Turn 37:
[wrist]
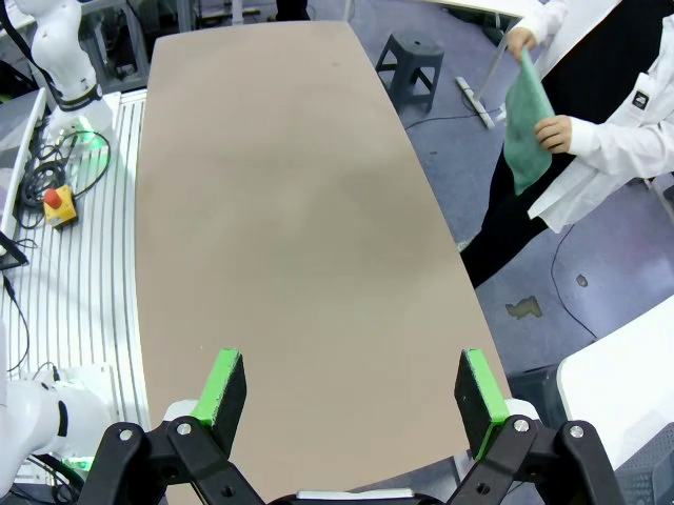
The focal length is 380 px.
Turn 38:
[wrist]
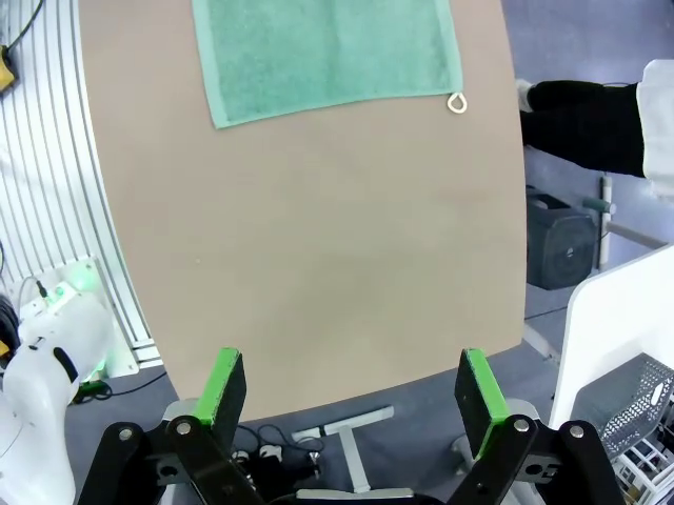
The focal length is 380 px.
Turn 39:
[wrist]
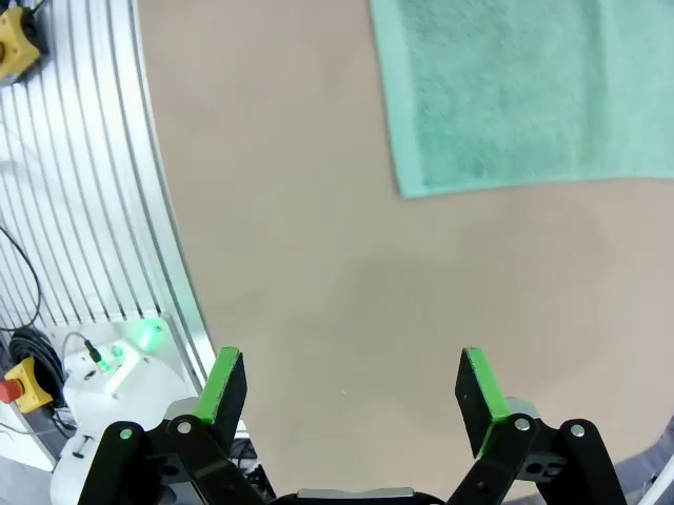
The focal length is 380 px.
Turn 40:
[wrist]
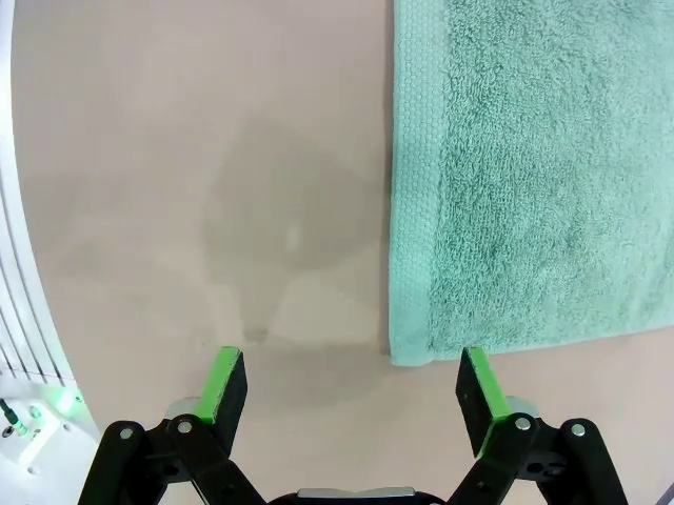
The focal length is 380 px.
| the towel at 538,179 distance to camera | 13.5 centimetres |
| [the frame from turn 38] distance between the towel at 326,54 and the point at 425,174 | 20.9 centimetres |
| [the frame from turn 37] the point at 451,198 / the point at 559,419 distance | 123.9 centimetres |
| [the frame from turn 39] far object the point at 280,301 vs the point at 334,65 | the point at 280,301 |
